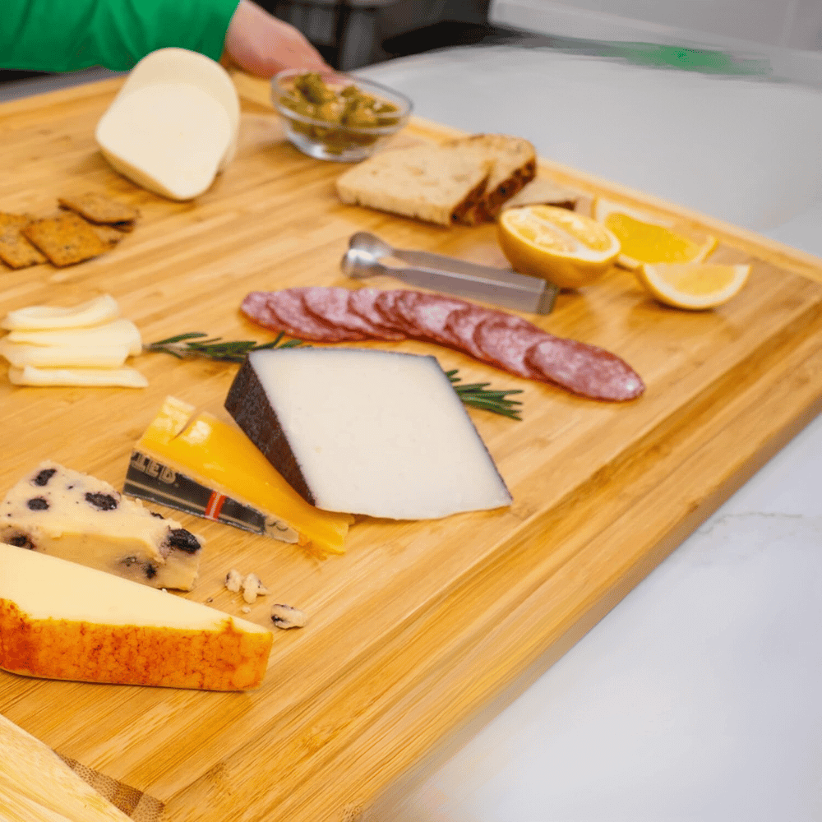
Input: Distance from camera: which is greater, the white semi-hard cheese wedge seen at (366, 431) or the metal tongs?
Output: metal tongs
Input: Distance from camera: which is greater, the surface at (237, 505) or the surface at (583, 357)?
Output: surface at (583, 357)
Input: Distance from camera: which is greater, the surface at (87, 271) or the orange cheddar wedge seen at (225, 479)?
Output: surface at (87, 271)
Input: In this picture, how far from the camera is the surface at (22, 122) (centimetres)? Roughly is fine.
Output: 91
